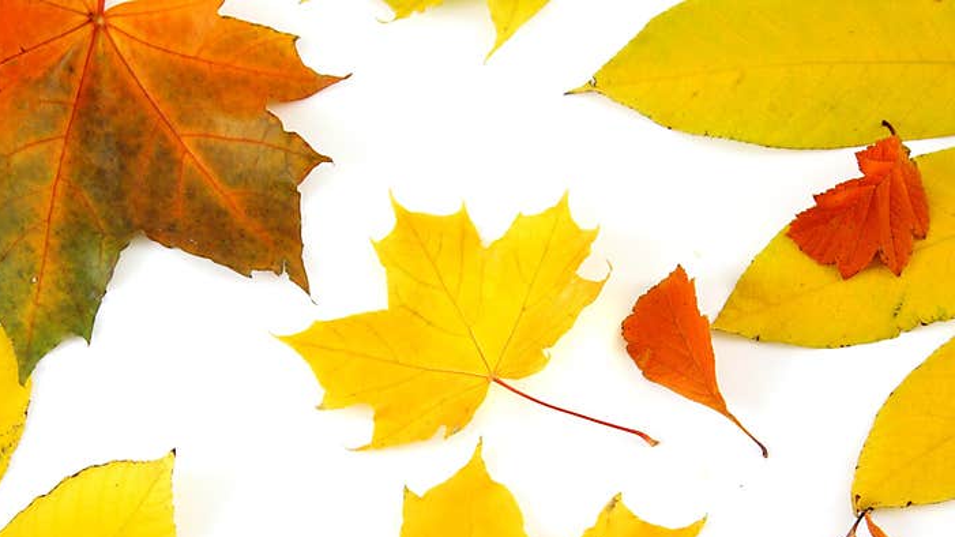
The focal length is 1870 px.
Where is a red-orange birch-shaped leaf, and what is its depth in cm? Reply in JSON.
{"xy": [677, 344], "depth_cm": 48.0}
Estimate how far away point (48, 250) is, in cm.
47.7
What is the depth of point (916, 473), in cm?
48.0
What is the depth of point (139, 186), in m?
0.48
